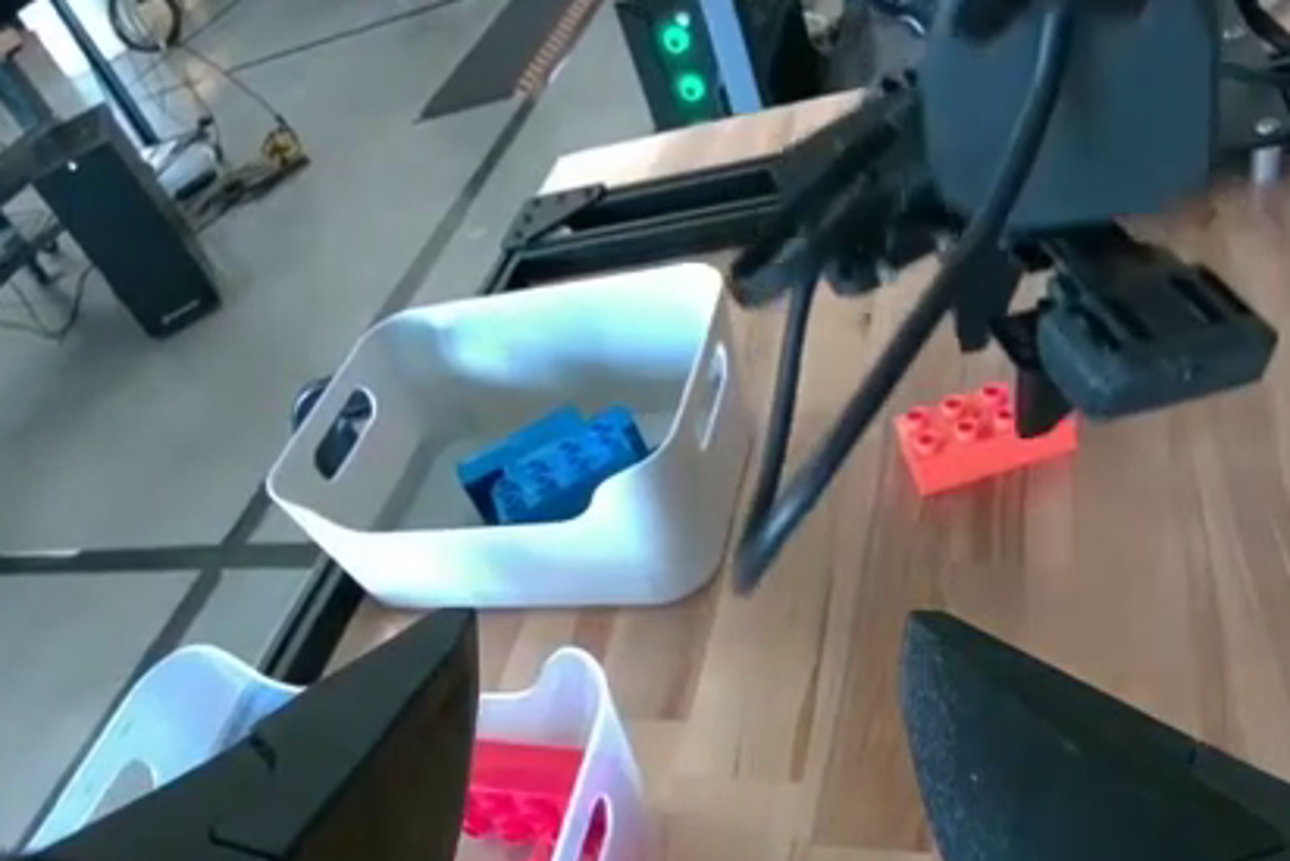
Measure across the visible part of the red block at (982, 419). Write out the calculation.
Physical size ≈ 3.3 cm
Edges: (974, 392), (998, 470)
Apparent size = √((998 - 974)² + (470 - 392)²) = 82 px
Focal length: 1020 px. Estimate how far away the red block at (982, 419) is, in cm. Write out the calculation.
Distance from the camera = focal length × physical size / apparent size = 1020 × 3.3 / 82 = 41.0 cm
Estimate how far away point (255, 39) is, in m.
4.946
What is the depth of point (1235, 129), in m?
0.470
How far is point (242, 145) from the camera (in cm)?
389.2
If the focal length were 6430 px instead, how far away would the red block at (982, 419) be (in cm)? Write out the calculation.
Distance from the camera = focal length × physical size / apparent size = 6430 × 3.3 / 82 = 258.8 cm
